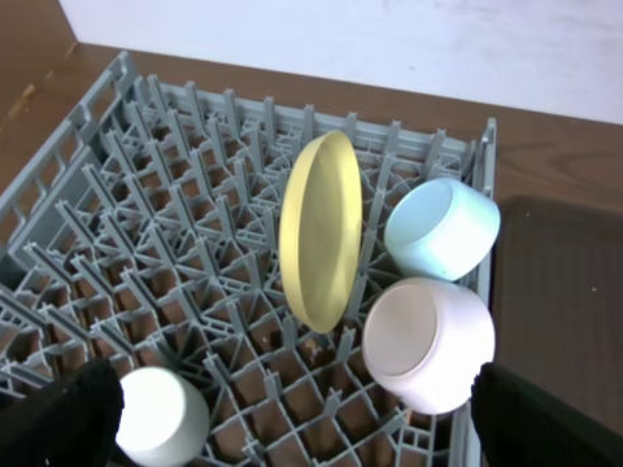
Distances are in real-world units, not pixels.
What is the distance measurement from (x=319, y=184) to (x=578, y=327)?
0.32m

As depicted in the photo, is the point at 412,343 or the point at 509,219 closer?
the point at 412,343

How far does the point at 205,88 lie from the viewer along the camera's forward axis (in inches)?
26.16

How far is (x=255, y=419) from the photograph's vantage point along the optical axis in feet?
1.32

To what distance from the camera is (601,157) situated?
0.60 meters

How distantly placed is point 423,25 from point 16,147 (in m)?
0.60

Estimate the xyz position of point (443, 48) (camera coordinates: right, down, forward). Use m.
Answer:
(0.186, -0.262, 0.601)

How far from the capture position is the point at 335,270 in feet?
1.44

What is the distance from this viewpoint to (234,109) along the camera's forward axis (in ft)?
1.93

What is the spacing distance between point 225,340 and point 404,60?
1.557ft

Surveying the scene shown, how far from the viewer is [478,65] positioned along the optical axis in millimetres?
609

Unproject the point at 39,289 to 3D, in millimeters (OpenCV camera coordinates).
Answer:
(-305, 63, 459)

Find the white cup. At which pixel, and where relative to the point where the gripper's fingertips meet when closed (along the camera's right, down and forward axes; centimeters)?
[157,415], offset (-10.5, 9.6, 19.9)

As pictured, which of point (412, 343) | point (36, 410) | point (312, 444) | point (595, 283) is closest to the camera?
point (36, 410)

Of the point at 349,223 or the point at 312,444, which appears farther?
the point at 349,223

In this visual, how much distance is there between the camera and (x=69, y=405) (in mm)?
75

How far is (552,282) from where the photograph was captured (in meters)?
0.49

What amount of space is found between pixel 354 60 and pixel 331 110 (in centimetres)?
8.7
